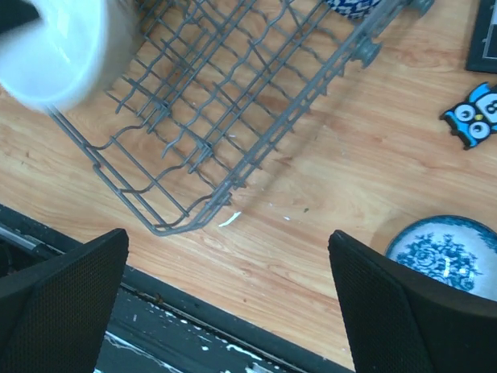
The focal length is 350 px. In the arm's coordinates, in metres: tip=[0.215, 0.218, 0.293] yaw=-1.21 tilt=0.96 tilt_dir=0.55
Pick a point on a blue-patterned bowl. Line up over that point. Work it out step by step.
Blue-patterned bowl: pixel (446, 246)
Where the gripper would land: (297, 223)
Gap right in the picture: about 0.158 m
Gap up in the picture: about -0.023 m
Picture right, in the arm's axes = (cos(yaw), sin(yaw)) = (cos(-1.21), sin(-1.21)) = (0.353, -0.936)
Picture up, in the arm's axes = (-sin(yaw), cos(yaw)) = (0.936, 0.353)
Move = gap right * picture right + gap up * picture up = 0.158 * (0.353, -0.936) + (-0.023) * (0.936, 0.353) = (0.034, -0.156) m
Goal = tip + move = (0.215, 0.218) + (0.034, -0.156) = (0.249, 0.062) m
Length of the move = sqrt(0.034^2 + (-0.156)^2) = 0.160 m
Lined up before moving (within 0.02 m)? 0.160 >= 0.02, so no
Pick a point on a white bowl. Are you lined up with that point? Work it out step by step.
White bowl: pixel (57, 60)
Where the gripper would land: (297, 223)
Gap right in the picture: about -0.135 m
Gap up in the picture: about 0.114 m
Picture right, in the arm's axes = (cos(yaw), sin(yaw)) = (cos(-1.21), sin(-1.21)) = (0.353, -0.936)
Picture up, in the arm's axes = (-sin(yaw), cos(yaw)) = (0.936, 0.353)
Move = gap right * picture right + gap up * picture up = -0.135 * (0.353, -0.936) + 0.114 * (0.936, 0.353) = (0.059, 0.167) m
Goal = tip + move = (0.215, 0.218) + (0.059, 0.167) = (0.274, 0.385) m
Length of the move = sqrt(0.059^2 + 0.167^2) = 0.177 m
Lined up (within 0.02 m)? 0.177 >= 0.02, so no
